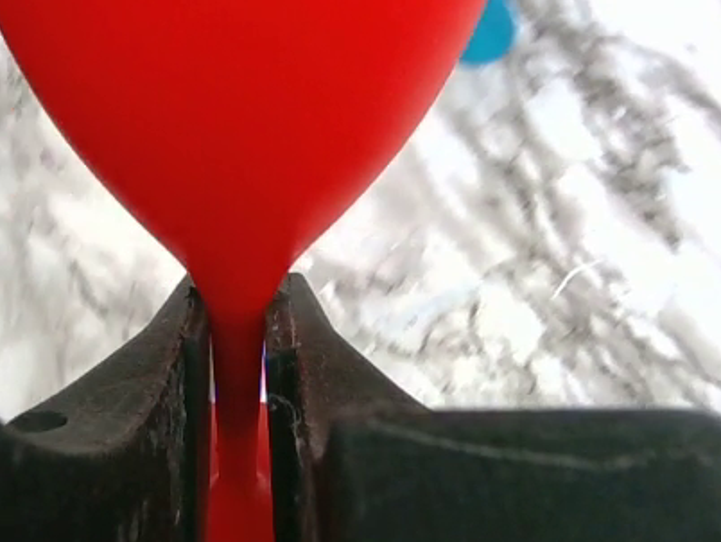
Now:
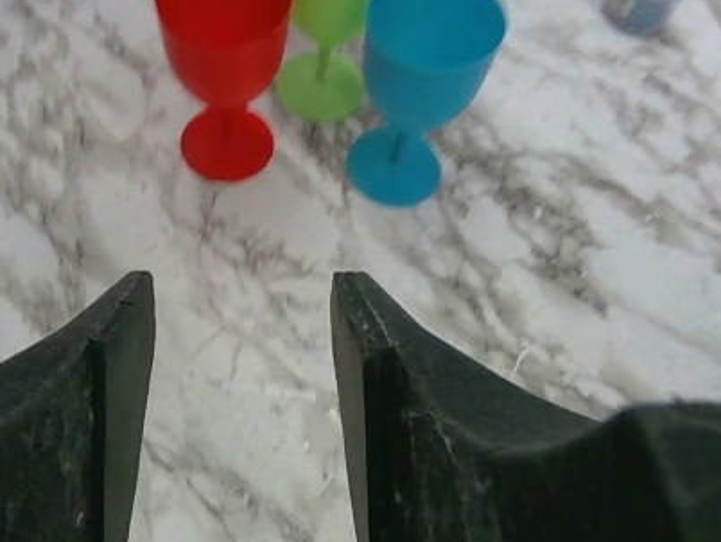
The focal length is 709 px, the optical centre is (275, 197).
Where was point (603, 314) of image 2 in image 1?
[674, 248]
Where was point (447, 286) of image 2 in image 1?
[498, 170]
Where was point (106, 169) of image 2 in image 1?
out of view
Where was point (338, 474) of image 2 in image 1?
hidden
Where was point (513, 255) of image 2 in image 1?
[582, 154]
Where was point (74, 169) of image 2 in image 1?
out of view
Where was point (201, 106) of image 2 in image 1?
out of view
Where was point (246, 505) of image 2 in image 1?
hidden
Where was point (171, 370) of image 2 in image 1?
hidden
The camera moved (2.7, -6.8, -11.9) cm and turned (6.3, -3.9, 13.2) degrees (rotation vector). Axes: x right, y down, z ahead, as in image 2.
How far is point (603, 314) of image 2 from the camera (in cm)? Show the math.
In image 1: (674, 248)
Lens distortion: small
With the camera's turn undone = (674, 248) rotated by (-6.3, 3.9, -13.2) degrees = (753, 227)
Disparity in x = 753 - 603 = 150 px
Pixels from centre = 753 - 275 = 478 px
Depth = (focal length × move right - pixels from centre × move ahead) / disparity = (709 × 2.7 - 478 × (-11.9)) / 150 = (1914.3 - (-5688.2)) / 150 = 7602.5 / 150 = 50.7 cm
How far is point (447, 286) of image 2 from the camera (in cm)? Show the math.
In image 1: (498, 170)
Lens distortion: small
With the camera's turn undone = (498, 170) rotated by (-6.3, 3.9, -13.2) degrees = (548, 191)
Disparity in x = 548 - 447 = 101 px
Pixels from centre = 548 - 275 = 273 px
Depth = (focal length × move right - pixels from centre × move ahead) / disparity = (709 × 2.7 - 273 × (-11.9)) / 101 = (1914.3 - (-3248.7)) / 101 = 5163 / 101 = 51.1 cm
